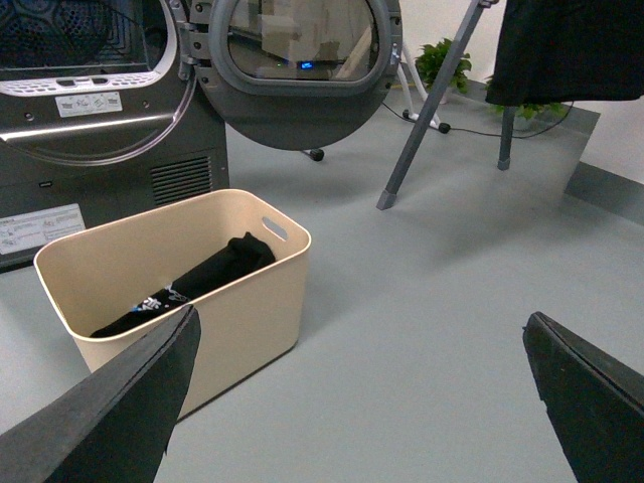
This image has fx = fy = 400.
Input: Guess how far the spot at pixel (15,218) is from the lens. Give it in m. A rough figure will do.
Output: About 0.89 m.
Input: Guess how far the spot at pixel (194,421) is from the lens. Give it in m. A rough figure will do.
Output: About 0.63 m.
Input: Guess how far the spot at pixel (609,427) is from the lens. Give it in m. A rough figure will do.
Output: About 0.07 m.
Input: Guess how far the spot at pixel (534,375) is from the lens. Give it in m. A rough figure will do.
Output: About 0.10 m.
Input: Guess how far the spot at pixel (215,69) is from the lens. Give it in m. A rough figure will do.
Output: About 0.92 m.
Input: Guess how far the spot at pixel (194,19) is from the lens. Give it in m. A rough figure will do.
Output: About 0.86 m.
